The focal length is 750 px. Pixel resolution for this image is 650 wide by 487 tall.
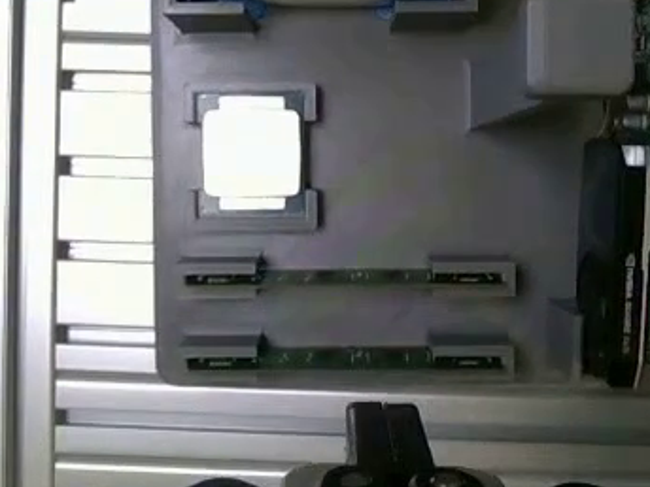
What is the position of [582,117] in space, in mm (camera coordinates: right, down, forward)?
(116, -57, 332)

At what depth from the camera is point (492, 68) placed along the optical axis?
27.5cm

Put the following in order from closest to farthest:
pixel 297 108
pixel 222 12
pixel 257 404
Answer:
pixel 222 12 < pixel 297 108 < pixel 257 404

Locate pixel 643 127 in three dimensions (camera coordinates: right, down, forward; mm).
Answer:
(115, -42, 267)

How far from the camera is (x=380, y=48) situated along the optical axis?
33.0cm

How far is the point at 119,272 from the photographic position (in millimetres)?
349

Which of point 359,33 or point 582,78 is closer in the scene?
point 582,78

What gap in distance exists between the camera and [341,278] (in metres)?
0.338

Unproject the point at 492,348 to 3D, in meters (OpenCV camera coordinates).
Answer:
(0.072, 0.045, 0.322)

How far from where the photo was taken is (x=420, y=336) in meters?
0.340

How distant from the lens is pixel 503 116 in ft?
0.869

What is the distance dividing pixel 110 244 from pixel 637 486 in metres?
0.274

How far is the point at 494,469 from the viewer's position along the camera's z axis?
1.151 feet

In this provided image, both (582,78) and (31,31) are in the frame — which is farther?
(31,31)

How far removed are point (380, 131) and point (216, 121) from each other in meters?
0.073

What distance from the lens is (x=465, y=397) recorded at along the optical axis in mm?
350

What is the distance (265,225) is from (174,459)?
123 mm

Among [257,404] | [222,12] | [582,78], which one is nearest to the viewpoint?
[582,78]

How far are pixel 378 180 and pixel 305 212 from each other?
0.037 meters

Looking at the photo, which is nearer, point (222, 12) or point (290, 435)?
point (222, 12)

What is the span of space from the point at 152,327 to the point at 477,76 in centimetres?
18.7

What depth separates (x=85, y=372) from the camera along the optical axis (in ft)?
1.171

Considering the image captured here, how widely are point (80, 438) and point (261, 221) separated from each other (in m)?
0.139
